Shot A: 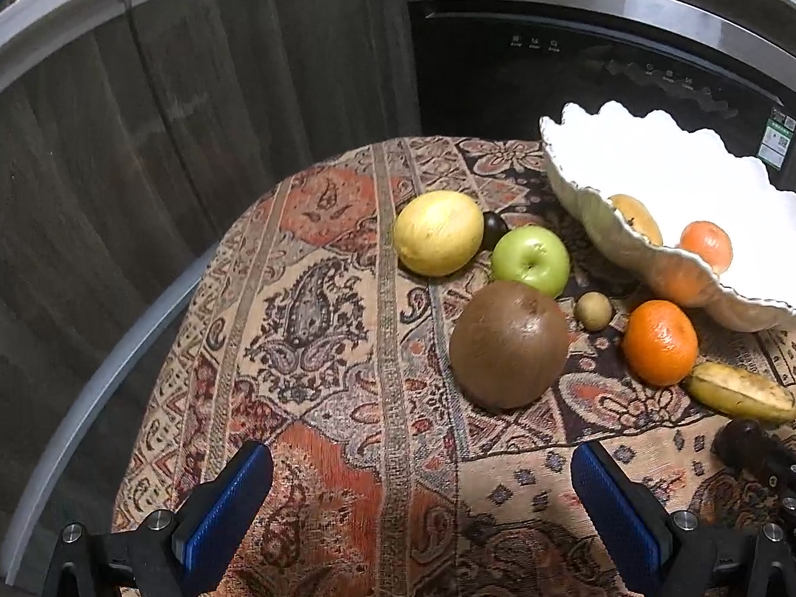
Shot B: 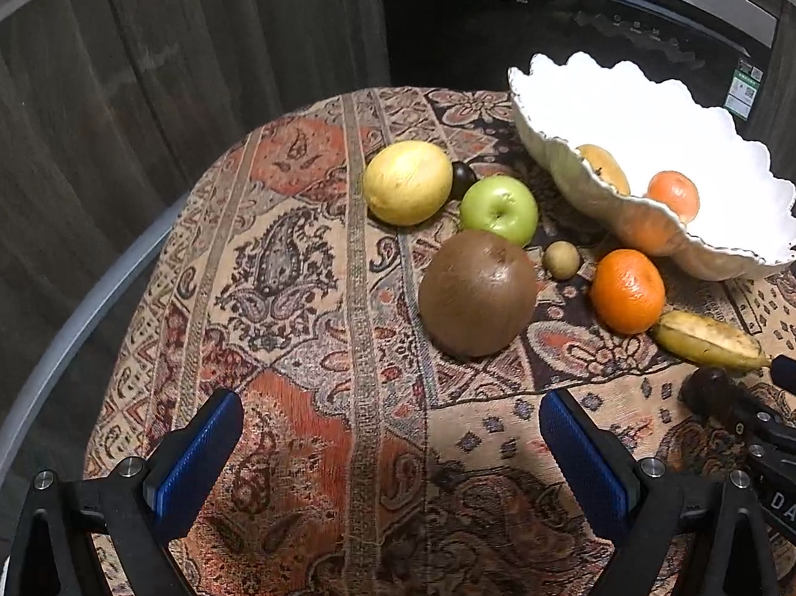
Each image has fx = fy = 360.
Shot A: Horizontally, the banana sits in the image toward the right.
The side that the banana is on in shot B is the right.
